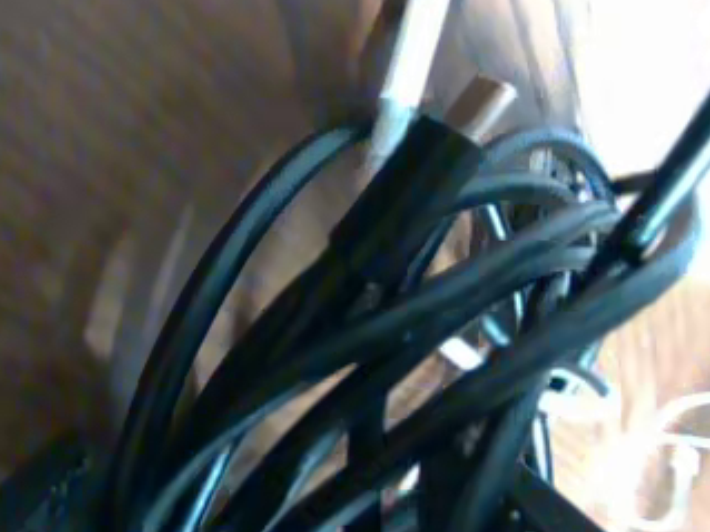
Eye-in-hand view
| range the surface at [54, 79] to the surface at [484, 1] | 8 cm |
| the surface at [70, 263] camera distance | 8 cm |
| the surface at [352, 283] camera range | 9 cm |
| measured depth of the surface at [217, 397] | 9 cm |
